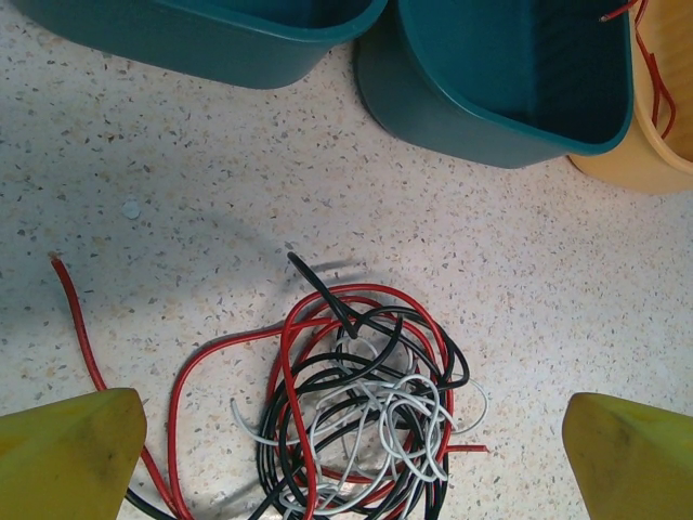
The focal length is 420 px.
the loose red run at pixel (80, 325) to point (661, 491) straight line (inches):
7.2
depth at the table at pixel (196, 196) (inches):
7.7
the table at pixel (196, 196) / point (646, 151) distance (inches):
10.5
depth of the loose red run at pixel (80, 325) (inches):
6.4
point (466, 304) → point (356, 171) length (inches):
4.1
